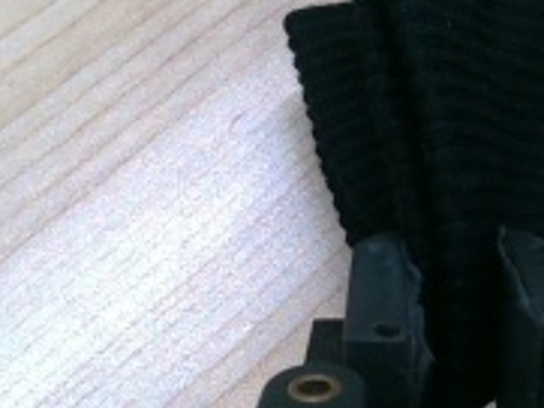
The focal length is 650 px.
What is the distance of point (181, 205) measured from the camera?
0.14 meters

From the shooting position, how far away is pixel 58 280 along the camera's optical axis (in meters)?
0.14

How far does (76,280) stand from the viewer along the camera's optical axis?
5.48 inches

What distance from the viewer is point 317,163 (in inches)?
5.59

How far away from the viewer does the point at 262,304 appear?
13.7 cm

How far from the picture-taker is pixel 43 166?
0.14 meters

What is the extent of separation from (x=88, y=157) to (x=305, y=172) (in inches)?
1.75

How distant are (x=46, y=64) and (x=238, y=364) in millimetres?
75

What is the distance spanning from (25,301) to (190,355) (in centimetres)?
3.4

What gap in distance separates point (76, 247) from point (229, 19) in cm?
5.8

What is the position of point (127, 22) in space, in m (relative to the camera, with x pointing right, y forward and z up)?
(-0.030, 0.150, 0.039)

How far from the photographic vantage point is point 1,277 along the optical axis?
0.14 metres

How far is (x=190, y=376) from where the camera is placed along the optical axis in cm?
13.4

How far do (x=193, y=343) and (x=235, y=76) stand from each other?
0.06 meters

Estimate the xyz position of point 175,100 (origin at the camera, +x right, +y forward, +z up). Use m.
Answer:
(-0.020, 0.146, 0.022)

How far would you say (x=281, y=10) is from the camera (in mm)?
149

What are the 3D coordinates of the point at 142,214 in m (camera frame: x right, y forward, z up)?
(-0.026, 0.141, -0.002)
